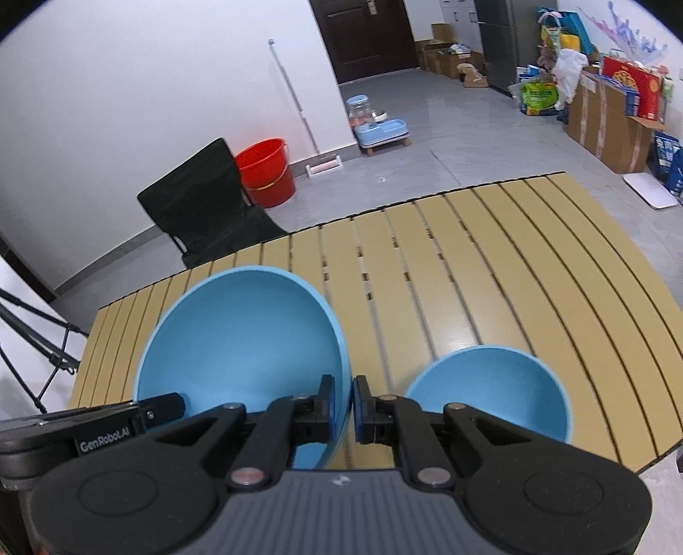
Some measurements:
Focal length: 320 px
How far is the spot at pixel (585, 229) from where the picture was taken? Report lengths in metres.
About 0.394 m
depth of the spot at pixel (552, 260)
Report lengths in metres.
About 0.383 m
How far away does the spot at pixel (200, 405) sit from the point where this was shot? Report lengths in metres.
About 0.176 m
How far does the camera sit from the spot at pixel (575, 187)? Report lengths in metres.
About 0.455 m
The spot at pixel (173, 346) and the spot at pixel (491, 80): which one is nearer to the camera?
The spot at pixel (173, 346)
